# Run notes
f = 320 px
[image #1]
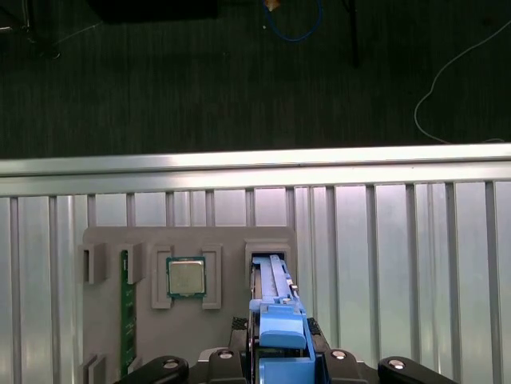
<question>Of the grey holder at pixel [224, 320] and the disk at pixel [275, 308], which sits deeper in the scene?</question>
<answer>The grey holder</answer>
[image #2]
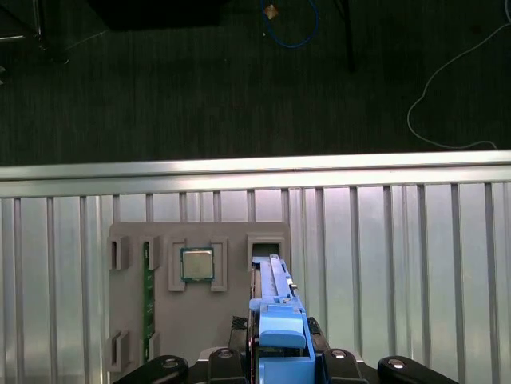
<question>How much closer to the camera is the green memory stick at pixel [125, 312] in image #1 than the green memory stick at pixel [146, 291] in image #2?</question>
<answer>5.7 cm</answer>
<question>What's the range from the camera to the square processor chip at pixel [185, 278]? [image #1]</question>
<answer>Approximately 29.1 cm</answer>
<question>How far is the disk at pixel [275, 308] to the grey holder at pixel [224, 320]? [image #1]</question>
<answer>Approximately 17.9 cm</answer>
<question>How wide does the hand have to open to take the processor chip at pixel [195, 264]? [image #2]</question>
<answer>Approximately 3.6 cm</answer>
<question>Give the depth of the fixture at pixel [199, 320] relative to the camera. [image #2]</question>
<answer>Approximately 35.7 cm</answer>
